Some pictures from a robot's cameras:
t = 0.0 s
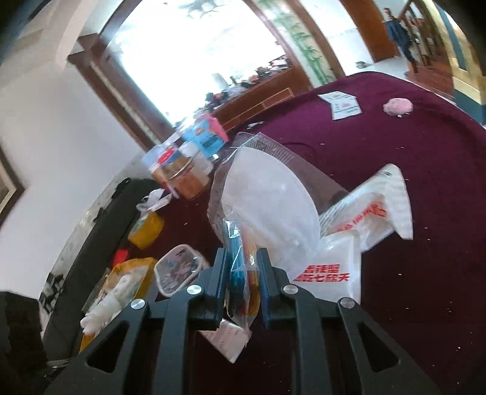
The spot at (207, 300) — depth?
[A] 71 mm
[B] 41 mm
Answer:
A
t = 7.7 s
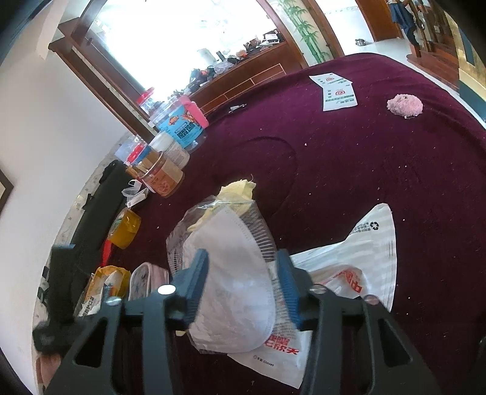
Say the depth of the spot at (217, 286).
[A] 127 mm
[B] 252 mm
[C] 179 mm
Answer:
A
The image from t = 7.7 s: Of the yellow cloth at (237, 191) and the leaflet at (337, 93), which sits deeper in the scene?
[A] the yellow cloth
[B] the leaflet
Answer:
B
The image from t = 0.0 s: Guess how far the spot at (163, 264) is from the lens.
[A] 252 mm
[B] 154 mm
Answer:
A
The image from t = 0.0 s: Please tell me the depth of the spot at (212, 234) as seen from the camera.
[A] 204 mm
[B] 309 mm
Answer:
B
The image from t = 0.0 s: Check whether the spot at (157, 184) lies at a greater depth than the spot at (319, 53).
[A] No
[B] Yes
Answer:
B
